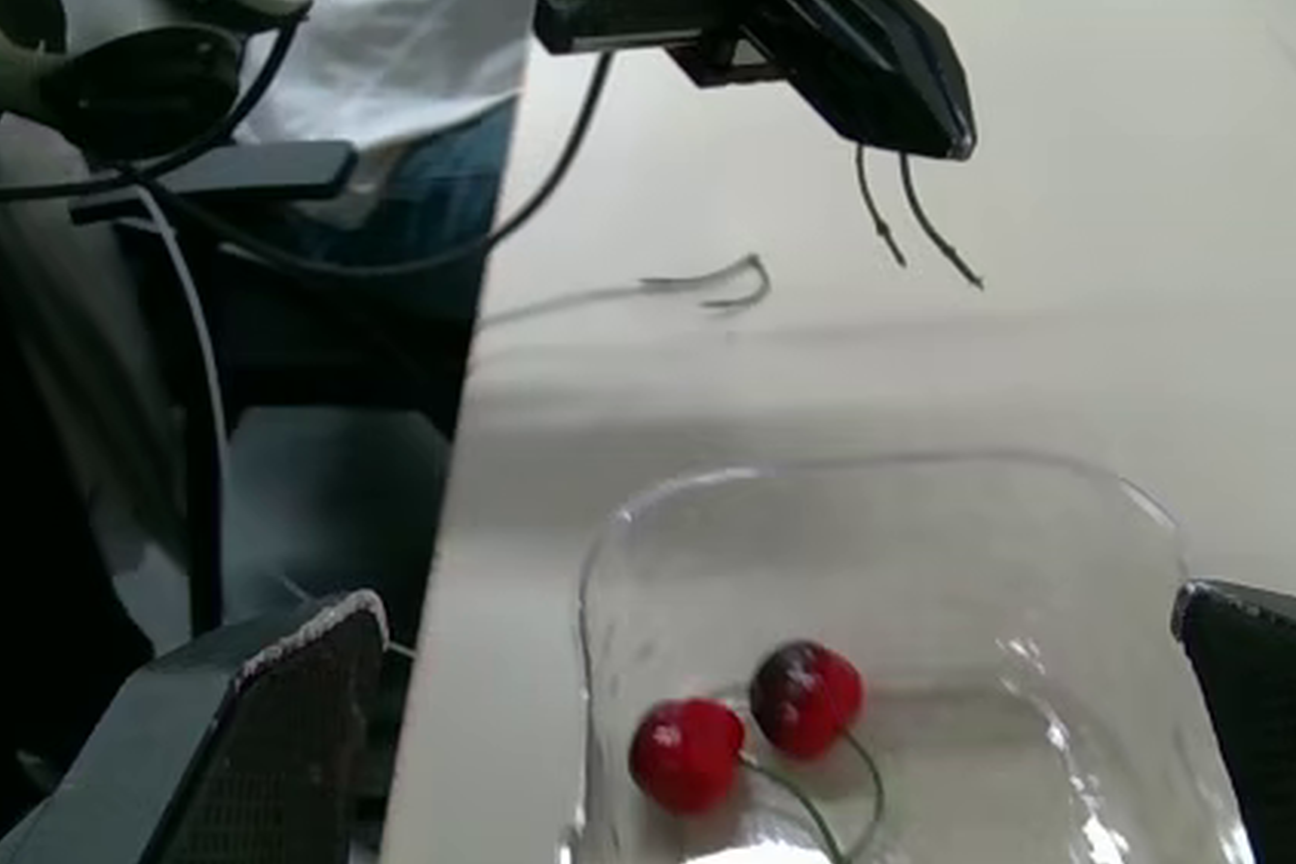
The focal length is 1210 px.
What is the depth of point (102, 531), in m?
0.98
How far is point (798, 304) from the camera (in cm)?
49.3
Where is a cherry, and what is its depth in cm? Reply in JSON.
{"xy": [687, 742], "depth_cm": 32.2}
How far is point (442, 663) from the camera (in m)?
0.38
